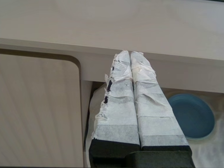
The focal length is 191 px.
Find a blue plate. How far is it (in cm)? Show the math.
Position in the image: (191, 115)
Edge pixels: (183, 93), (205, 136)
Size in pixels = √((205 - 183)² + (136 - 93)²) = 48 px
Physical size ≈ 18.3 cm
Distance from the camera = focal length × physical size / size in pixels = 191 × 18.3 / 48 = 72.8 cm
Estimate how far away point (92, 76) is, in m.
0.405
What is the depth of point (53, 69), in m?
0.374
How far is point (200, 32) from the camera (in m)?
0.421
